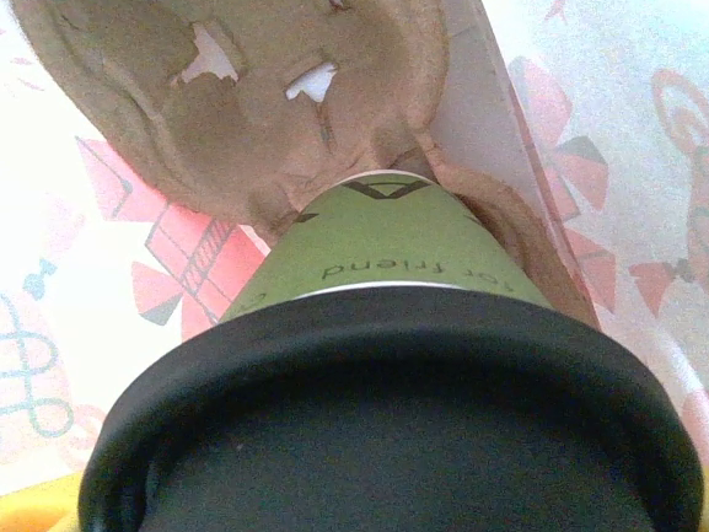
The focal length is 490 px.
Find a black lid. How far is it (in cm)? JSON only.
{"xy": [531, 381], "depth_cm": 7.4}
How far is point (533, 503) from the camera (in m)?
0.063
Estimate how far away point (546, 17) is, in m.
0.162
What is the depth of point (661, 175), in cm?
18.1
